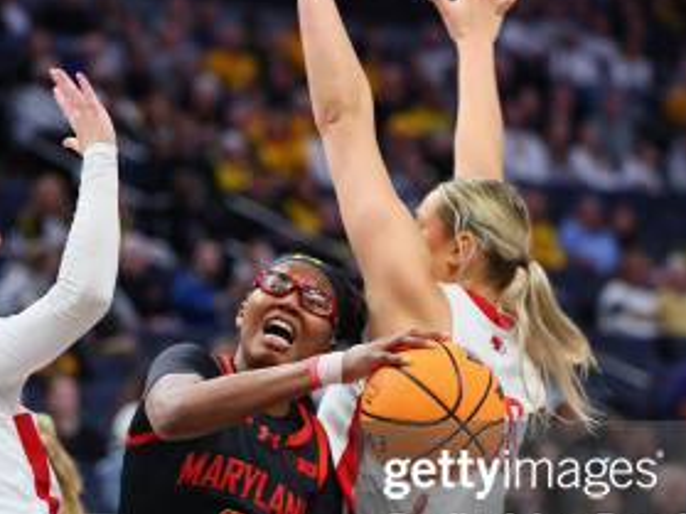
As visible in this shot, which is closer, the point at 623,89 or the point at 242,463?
the point at 242,463

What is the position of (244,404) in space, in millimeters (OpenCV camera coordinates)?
(-206, 309, 4958)

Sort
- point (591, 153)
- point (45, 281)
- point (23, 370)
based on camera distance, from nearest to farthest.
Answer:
point (23, 370), point (45, 281), point (591, 153)

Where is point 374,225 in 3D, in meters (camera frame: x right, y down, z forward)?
(0.07, -0.07, 5.23)

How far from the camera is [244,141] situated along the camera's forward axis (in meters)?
19.5

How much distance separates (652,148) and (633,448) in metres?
16.6

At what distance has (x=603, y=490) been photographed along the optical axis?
6055mm

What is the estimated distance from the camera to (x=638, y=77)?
24.3 m

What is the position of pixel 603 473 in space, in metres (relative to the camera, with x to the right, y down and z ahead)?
(0.67, 0.56, 6.11)

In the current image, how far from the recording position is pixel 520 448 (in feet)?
18.5

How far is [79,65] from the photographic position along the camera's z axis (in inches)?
755

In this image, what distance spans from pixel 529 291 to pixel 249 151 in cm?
1393

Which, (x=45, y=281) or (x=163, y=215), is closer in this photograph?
(x=45, y=281)

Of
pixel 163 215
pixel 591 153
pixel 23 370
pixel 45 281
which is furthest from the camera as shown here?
pixel 591 153

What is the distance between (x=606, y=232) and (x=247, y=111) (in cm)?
318

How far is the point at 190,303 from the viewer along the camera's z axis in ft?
53.4

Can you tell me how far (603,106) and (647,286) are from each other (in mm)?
4426

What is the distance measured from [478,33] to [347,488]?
135cm

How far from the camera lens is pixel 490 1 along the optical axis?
246 inches

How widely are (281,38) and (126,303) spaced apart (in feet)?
21.1

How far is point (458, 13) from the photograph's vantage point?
6.21 meters

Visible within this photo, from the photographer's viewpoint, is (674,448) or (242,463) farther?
(674,448)

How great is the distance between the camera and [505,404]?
5.43m
